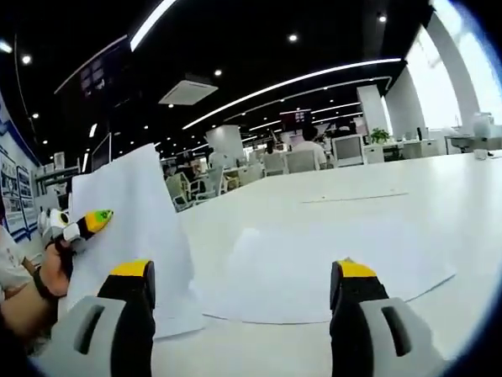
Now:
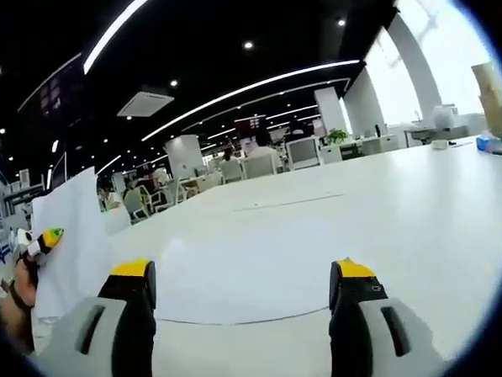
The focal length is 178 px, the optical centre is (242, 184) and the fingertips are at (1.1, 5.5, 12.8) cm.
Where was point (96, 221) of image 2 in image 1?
[160, 204]
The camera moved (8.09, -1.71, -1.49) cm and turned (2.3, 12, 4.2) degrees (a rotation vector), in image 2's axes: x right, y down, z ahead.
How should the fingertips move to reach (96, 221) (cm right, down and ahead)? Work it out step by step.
In image 1: (160, 204)
Lens distortion: too large to triangulate
Estimated depth ≈ 20.3 cm
Right of the camera ≈ -22.8 cm
Down from the camera ≈ 5.8 cm
From the fingertips = (right, down, depth) - fingertips = (-22.8, 5.8, 20.3) - (1.1, 5.5, 12.8) = (-23.9, 0.3, 7.5) cm
If I closed now, would that point be between the fingertips? no
